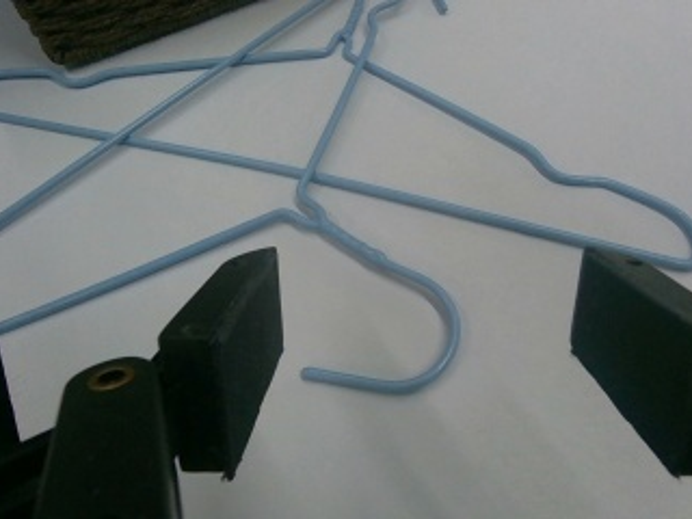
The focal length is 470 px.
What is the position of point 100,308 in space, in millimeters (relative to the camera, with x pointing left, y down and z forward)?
(101, 20, 202)

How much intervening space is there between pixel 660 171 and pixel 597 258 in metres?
0.17

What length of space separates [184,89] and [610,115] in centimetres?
23.1

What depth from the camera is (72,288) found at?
0.684 ft

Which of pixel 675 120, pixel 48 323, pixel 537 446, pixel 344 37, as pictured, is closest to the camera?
pixel 537 446

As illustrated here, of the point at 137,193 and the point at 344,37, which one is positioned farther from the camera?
the point at 344,37

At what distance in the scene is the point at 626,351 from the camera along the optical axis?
81 mm

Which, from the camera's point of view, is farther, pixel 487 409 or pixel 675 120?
pixel 675 120

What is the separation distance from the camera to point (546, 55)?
0.867 ft

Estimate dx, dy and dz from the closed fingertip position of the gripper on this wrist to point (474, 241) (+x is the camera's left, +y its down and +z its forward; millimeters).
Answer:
(-39, -17, 91)

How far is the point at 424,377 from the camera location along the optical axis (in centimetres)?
17.2

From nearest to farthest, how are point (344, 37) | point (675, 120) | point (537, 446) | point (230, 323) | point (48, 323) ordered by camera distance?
point (230, 323), point (537, 446), point (48, 323), point (675, 120), point (344, 37)

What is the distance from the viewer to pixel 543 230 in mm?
199

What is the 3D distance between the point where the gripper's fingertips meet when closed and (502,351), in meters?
0.08

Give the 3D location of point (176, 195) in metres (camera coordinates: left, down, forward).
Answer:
(0.081, -0.031, 0.231)

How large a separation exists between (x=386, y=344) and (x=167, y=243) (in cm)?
10.9

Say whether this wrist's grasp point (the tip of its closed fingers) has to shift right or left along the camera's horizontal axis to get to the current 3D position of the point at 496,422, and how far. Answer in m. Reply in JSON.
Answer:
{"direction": "right", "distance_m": 0.035}

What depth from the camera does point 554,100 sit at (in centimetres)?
24.4

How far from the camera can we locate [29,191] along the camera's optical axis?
240mm

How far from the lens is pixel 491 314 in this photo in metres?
0.18

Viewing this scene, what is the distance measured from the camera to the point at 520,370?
0.561ft

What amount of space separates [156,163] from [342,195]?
9.7 cm

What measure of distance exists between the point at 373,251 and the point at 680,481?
137mm

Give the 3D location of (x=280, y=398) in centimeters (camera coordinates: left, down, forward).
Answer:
(2.4, 5.1, 17.5)

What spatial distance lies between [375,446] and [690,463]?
10.8 centimetres

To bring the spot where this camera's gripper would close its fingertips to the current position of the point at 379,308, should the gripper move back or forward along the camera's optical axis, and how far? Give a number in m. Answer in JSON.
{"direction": "forward", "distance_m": 0.079}
